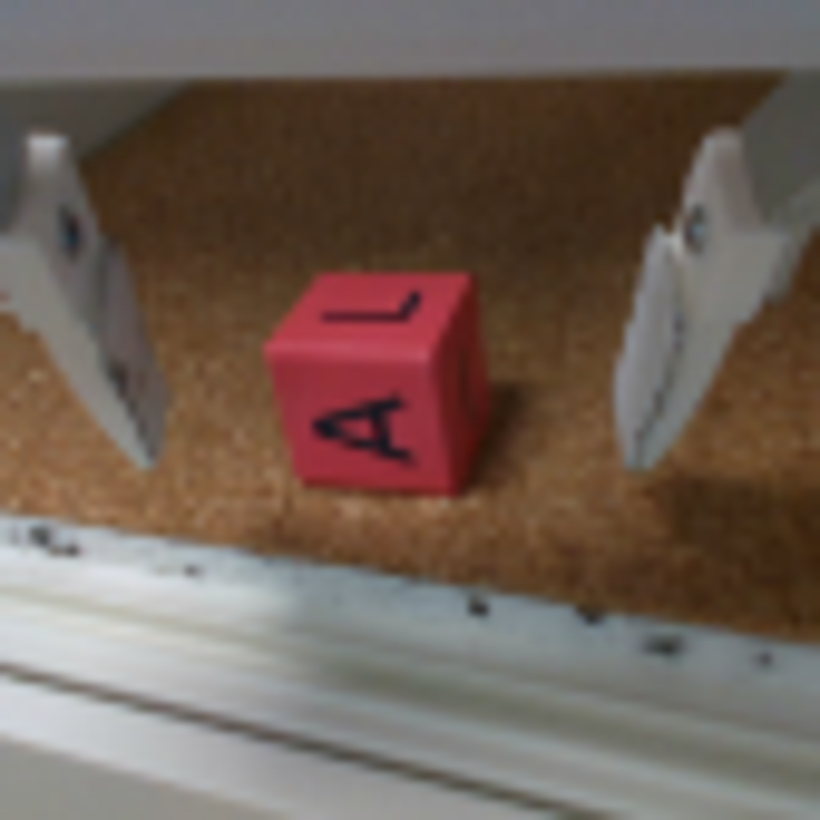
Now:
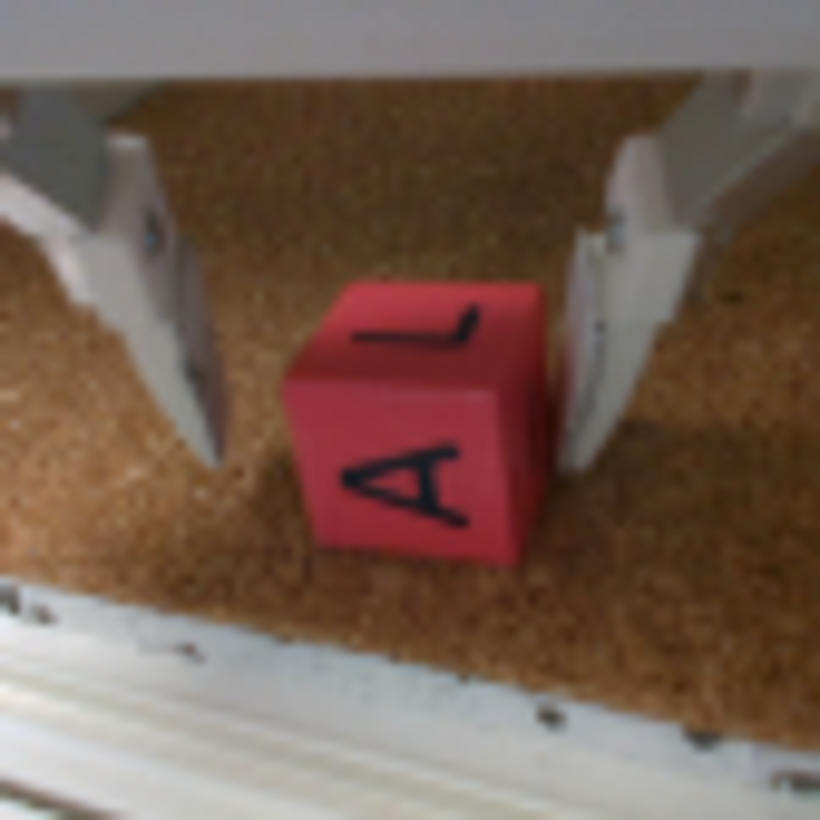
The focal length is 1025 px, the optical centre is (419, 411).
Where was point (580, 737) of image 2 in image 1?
[500, 623]
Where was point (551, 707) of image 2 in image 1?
[479, 600]
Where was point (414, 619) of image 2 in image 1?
[372, 537]
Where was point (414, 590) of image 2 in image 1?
[373, 516]
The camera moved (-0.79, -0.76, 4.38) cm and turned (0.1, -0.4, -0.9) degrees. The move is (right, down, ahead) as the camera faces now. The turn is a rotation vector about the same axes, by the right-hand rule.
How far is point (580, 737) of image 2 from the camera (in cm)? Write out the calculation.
Same point in image 1: (500, 623)
Lens distortion: small
Corrected for the turn = (500, 623) rotated by (-0.1, 0.4, 0.9) degrees = (504, 626)
Shift in y = 626 − 737 = -111 px
Pixels from centre = 626 − 411 = 215 px
Depth = (focal length × move down − pixels from centre × move ahead) ÷ shift = (1025 × (-0.76) − 215 × 4.38) ÷ (-111) = (-779 − 941.7) ÷ (-111) = -1720.7 ÷ (-111) = 15.5 cm
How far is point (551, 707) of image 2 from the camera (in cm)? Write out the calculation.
Same point in image 1: (479, 600)
Lens distortion: small
Corrected for the turn = (479, 600) rotated by (-0.1, 0.4, 0.9) degrees = (483, 603)
Shift in y = 603 − 707 = -104 px
Pixels from centre = 603 − 411 = 192 px
Depth = (focal length × move down − pixels from centre × move ahead) ÷ shift = (1025 × (-0.76) − 192 × 4.38) ÷ (-104) = (-779 − 840.96) ÷ (-104) = -1619.96 ÷ (-104) = 15.6 cm
